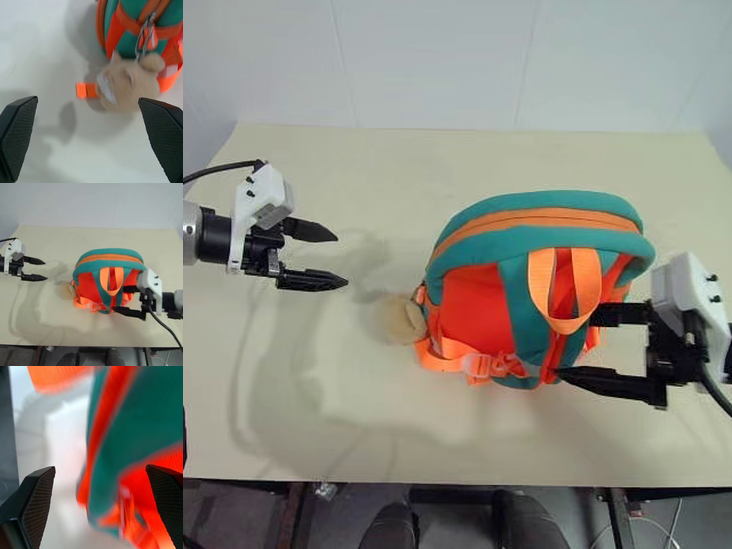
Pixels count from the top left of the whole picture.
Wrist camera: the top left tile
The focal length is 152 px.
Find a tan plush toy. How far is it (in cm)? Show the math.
Location: (127, 85)
Edge pixels: (95, 82), (158, 82)
Size in pixels = 158 − 95 = 63 px
Real size ≈ 6.2 cm
Distance from the camera = focal length × real size / size in pixels = 152 × 6.2 / 63 = 15.0 cm
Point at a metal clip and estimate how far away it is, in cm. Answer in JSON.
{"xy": [145, 36], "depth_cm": 13.4}
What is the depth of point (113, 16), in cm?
15.0
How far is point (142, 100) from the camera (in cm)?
10.2
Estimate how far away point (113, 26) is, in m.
0.15
